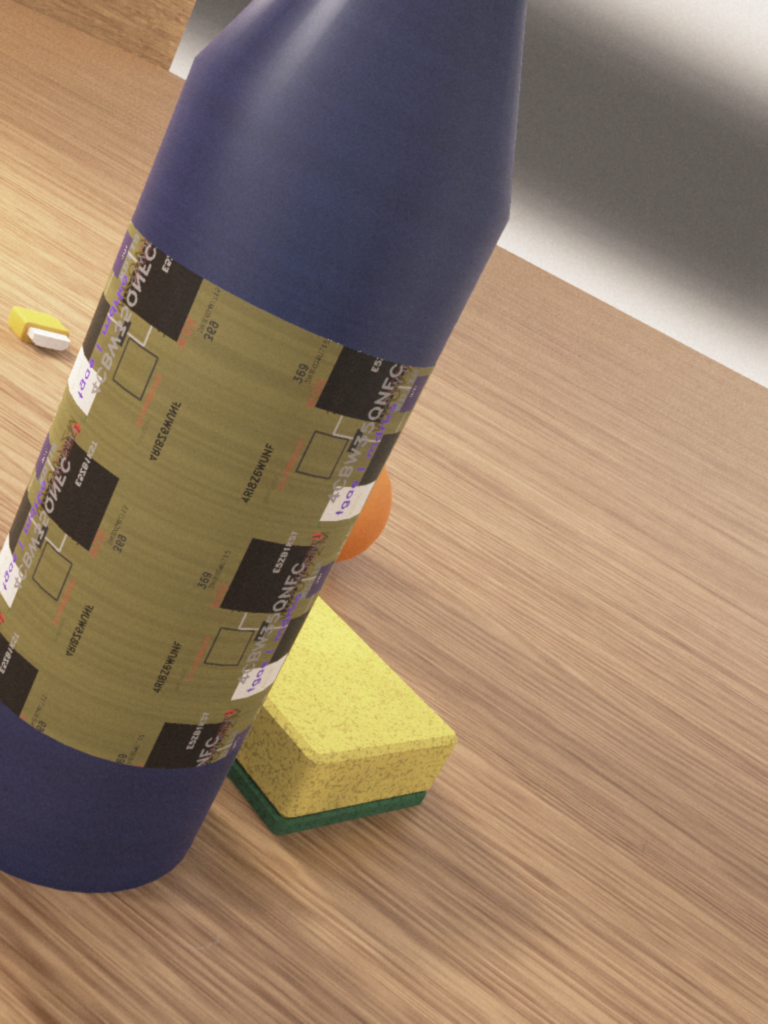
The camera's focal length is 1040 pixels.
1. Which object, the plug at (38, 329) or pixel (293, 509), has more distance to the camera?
the plug at (38, 329)
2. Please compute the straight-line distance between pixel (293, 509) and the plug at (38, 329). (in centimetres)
42.6 centimeters
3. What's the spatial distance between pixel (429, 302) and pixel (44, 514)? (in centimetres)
9.7 centimeters
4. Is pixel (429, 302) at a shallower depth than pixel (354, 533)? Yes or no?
yes
